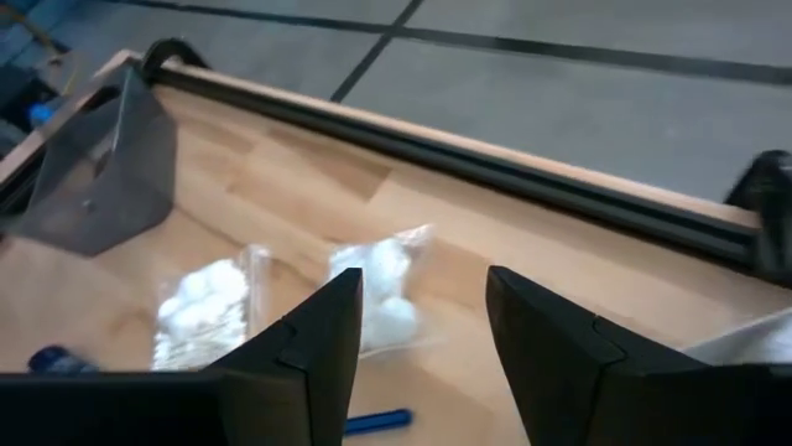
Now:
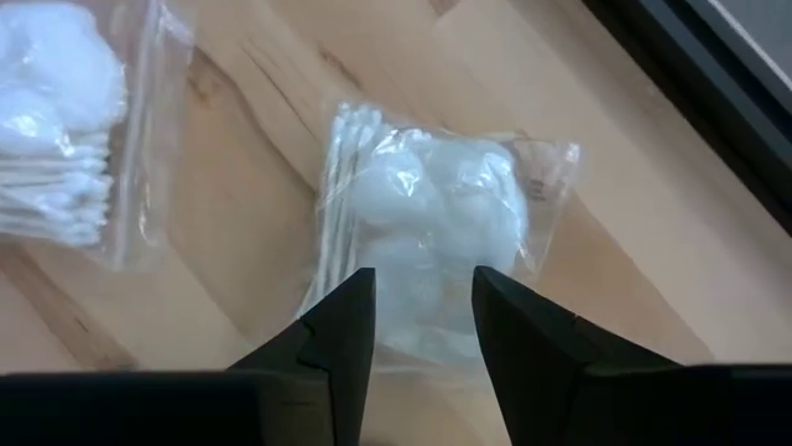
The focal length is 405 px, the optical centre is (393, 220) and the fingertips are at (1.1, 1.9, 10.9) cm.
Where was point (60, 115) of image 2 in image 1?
[224, 301]
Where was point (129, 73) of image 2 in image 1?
[247, 275]
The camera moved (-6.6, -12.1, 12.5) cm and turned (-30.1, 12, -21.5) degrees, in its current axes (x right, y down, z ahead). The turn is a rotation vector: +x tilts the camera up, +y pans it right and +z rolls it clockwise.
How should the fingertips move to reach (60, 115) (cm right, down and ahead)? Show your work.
Same point in image 1: (224, 301)
Lens distortion: small
Without the rotation = (224, 301) rotated by (30.1, -12, 21.5) degrees = (115, -22)
Parallax in y = -22 - 115 = -137 px
Pixels from centre = -22 - 220 = -242 px
Depth = (focal length * move down - pixels from centre * move ahead) / parallax = (405 * (-12.1) - (-242) * 12.5) / (-137) = (-4900.5 - (-3025)) / (-137) = -1875.5 / (-137) = 13.7 cm
Right of the camera = (x - centre x) * depth / focal length = (60 - 393) * 13.7 / 405 = -11.3 cm
Down from the camera = (y - centre y) * depth / focal length = (115 - 220) * 13.7 / 405 = -3.6 cm
Offset = (right, down, depth) - fingertips = (-11.3, -3.6, 13.7) - (1.1, 1.9, 10.9) = (-12.4, -5.5, 2.8) cm
Between the fingers? no
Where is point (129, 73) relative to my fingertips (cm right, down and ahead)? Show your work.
Same point in image 1: (247, 275)
Lens distortion: small
Without the rotation = (247, 275) rotated by (30.1, -12, 21.5) degrees = (150, -43)
Parallax in y = -43 - 73 = -116 px
Pixels from centre = -43 - 220 = -263 px
Depth = (focal length * move down - pixels from centre * move ahead) / parallax = (405 * (-12.1) - (-263) * 12.5) / (-116) = (-4900.5 - (-3287.5)) / (-116) = -1613 / (-116) = 13.9 cm
Right of the camera = (x - centre x) * depth / focal length = (129 - 393) * 13.9 / 405 = -9.1 cm
Down from the camera = (y - centre y) * depth / focal length = (73 - 220) * 13.9 / 405 = -5.0 cm
Offset = (right, down, depth) - fingertips = (-9.1, -5.0, 13.9) - (1.1, 1.9, 10.9) = (-10.2, -6.9, 3.0) cm
Between the fingers? no
